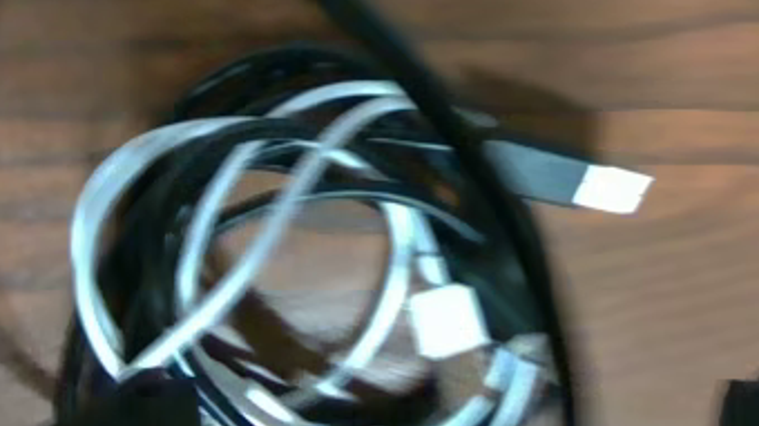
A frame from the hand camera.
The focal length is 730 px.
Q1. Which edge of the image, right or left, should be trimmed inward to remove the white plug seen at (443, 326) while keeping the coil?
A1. Right.

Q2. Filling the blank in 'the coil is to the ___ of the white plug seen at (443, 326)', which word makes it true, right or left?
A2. Left.

